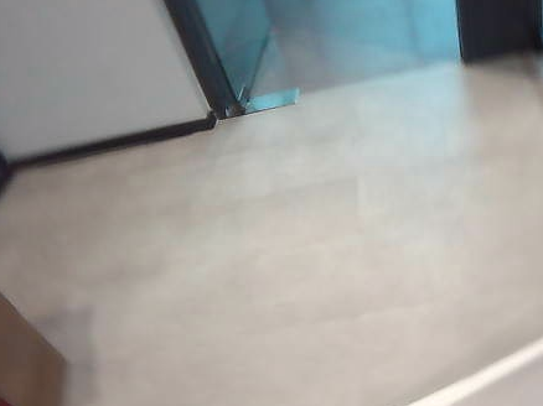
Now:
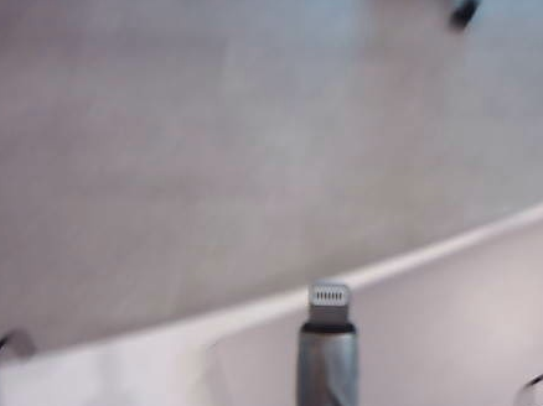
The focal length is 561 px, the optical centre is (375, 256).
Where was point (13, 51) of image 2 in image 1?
[193, 227]
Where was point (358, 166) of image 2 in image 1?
[496, 260]
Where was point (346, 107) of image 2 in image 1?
[472, 209]
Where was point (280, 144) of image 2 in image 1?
[420, 255]
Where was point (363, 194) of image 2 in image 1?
[506, 285]
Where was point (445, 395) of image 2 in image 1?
out of view
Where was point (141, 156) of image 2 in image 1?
[305, 290]
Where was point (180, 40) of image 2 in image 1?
[319, 187]
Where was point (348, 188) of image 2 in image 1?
[491, 282]
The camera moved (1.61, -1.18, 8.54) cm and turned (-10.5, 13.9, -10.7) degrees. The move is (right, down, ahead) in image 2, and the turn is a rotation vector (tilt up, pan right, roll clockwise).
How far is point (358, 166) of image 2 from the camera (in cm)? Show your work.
In image 1: (496, 260)
Lens distortion: small
Without the rotation = (496, 260) rotated by (10.5, -13.9, 10.7) degrees = (366, 167)
Shift in x = 366 - 358 = 8 px, too small to triangulate
Depth ≈ 139.2 cm
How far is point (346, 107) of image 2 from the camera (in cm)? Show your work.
In image 1: (472, 209)
Lens distortion: small
Without the rotation = (472, 209) rotated by (10.5, -13.9, 10.7) degrees = (353, 111)
Shift in x = 353 - 346 = 7 px, too small to triangulate
Depth ≈ 152.2 cm
